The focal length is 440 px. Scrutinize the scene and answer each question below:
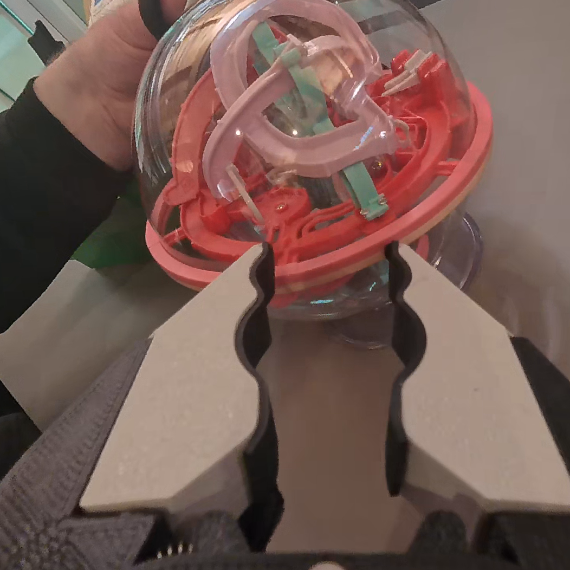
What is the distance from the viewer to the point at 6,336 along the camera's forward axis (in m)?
0.69

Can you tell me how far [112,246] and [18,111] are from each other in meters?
0.21

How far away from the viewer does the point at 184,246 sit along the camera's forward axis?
0.17m

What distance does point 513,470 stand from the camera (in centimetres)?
6.3

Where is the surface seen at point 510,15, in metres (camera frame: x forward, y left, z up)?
(0.356, -0.195, 0.230)

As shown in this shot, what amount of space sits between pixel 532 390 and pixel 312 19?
14.1cm

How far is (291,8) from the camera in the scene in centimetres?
15.3

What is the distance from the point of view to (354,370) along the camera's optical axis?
0.24 meters

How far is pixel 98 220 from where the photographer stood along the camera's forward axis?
0.37m

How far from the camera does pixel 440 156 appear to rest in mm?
143

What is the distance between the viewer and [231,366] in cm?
8.6

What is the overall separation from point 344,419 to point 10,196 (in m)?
0.29

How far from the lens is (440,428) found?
70mm

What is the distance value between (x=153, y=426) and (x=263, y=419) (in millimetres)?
18

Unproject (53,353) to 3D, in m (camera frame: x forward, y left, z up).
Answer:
(0.534, 0.259, -0.080)

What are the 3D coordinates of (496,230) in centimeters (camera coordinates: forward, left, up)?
(23.4, -12.1, 3.0)
